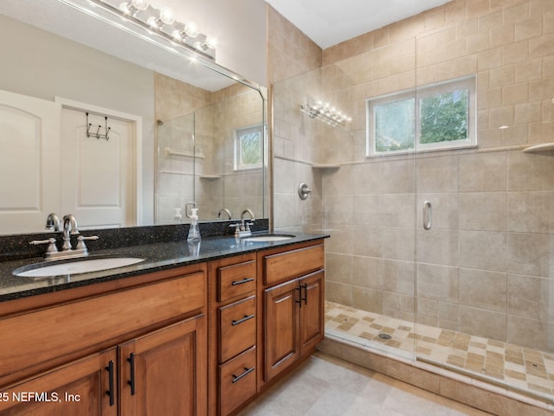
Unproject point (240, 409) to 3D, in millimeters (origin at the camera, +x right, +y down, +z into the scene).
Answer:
(-188, 1067, 1538)

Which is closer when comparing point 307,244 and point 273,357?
point 273,357

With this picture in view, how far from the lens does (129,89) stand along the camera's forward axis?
1.61 m

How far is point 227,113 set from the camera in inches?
84.6

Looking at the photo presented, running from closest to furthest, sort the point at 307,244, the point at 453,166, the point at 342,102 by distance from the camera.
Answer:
the point at 307,244
the point at 453,166
the point at 342,102

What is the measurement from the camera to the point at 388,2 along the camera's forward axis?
7.60 feet

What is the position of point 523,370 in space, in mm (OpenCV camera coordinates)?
(1488, 981, 1707)

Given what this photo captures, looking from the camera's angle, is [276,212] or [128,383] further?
[276,212]

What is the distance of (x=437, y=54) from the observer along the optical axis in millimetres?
2329

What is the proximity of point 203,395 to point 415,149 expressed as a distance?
226 centimetres

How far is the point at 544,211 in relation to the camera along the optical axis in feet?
6.34

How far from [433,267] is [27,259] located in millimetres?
2609

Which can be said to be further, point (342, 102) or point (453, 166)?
point (342, 102)

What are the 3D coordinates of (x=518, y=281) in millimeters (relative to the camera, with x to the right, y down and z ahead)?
(1733, 524, 2029)

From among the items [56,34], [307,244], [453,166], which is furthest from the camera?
[453,166]

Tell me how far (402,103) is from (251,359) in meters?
2.27

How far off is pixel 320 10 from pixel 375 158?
1333 millimetres

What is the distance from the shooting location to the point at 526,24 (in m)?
1.97

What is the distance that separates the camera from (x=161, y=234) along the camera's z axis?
5.58 ft

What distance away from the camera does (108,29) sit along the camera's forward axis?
150 cm

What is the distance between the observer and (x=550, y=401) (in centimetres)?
141

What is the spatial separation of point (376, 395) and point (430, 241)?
4.23 feet

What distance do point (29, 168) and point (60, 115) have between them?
274 mm
